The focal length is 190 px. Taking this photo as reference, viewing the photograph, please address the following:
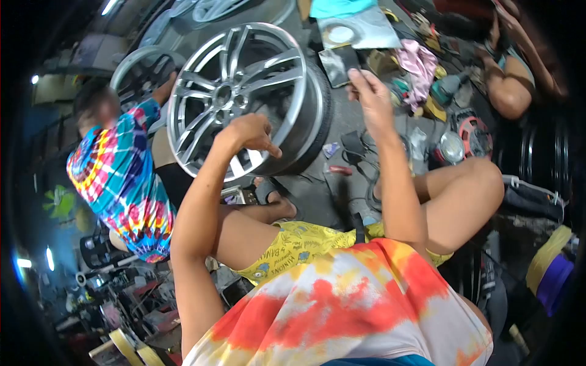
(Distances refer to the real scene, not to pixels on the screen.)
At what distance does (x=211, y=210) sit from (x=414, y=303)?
332mm

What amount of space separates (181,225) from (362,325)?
294 mm

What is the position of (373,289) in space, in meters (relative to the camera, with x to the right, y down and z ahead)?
(0.097, 0.128, 0.203)

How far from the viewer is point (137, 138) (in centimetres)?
47.4

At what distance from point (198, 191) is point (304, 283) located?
8.49 inches

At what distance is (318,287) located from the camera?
23.6cm

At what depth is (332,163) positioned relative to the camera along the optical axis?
0.72 meters

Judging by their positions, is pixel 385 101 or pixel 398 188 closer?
pixel 385 101

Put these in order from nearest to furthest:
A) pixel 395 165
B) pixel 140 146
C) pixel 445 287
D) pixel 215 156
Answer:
1. pixel 445 287
2. pixel 215 156
3. pixel 395 165
4. pixel 140 146

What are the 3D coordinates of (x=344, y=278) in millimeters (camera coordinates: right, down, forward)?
(66, 124, 238)

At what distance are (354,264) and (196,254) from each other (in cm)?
25.8

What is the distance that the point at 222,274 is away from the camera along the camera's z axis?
1.05 m

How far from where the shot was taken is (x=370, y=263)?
0.28 metres

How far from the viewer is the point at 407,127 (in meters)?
0.61

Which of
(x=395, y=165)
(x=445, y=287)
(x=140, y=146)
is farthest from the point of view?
(x=140, y=146)

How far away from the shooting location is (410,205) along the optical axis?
29.6 cm

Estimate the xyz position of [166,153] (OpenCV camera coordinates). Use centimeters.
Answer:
(-54.7, -15.4, 62.7)

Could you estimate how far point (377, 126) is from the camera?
28.5cm

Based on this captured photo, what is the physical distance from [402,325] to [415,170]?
2.047 ft

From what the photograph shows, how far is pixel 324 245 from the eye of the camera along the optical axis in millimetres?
474

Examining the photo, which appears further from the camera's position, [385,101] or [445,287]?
[385,101]

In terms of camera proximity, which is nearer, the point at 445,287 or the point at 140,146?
the point at 445,287

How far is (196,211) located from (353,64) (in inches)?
14.08
